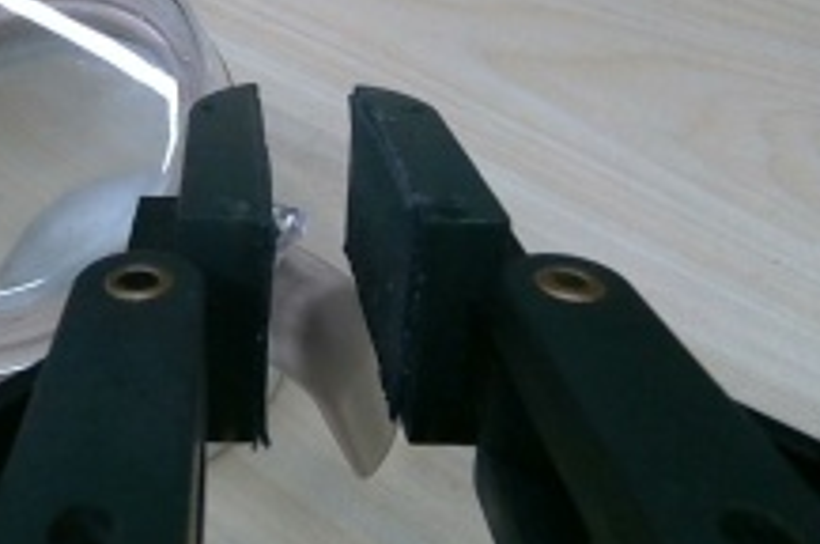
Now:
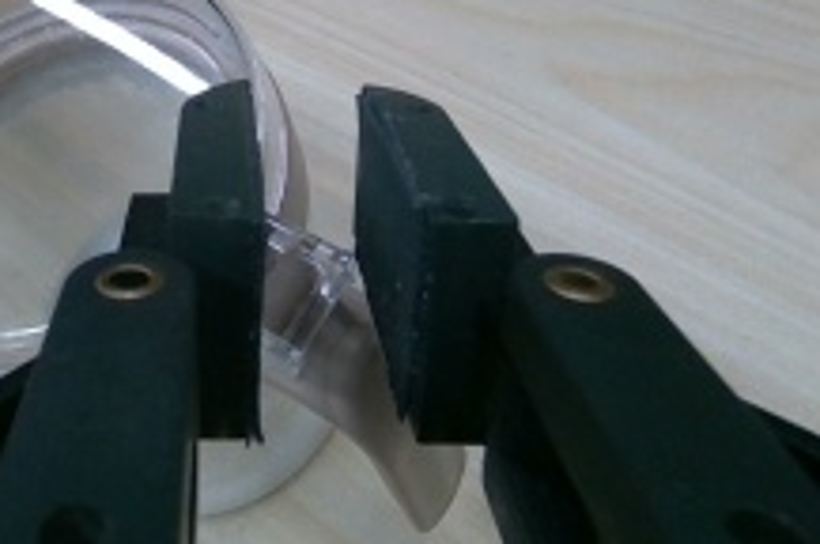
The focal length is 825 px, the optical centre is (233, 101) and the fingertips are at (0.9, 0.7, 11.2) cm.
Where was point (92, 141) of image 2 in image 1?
[32, 120]
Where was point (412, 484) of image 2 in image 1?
[353, 427]
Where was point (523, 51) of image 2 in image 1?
[449, 32]
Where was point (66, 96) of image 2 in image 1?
[9, 76]
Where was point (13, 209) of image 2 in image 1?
out of view
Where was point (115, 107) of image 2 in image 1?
[56, 87]
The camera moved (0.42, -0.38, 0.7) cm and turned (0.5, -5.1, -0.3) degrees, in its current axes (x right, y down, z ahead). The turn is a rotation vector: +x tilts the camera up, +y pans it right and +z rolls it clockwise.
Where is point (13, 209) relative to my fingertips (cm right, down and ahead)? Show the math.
In image 1: out of view, so can't triangulate
Estimated depth ~ 14.9 cm
Right of the camera = (x - centre x) * depth / focal length = (13 - 233) * 14.9 / 825 = -4.0 cm
Down from the camera = (y - centre y) * depth / focal length = (209 - 101) * 14.9 / 825 = 2.0 cm
From the fingertips = (right, down, depth) - fingertips = (-4.0, 2.0, 14.9) - (0.9, 0.7, 11.2) = (-4.9, 1.3, 3.7) cm
If I closed now, would that point be between the fingertips? no
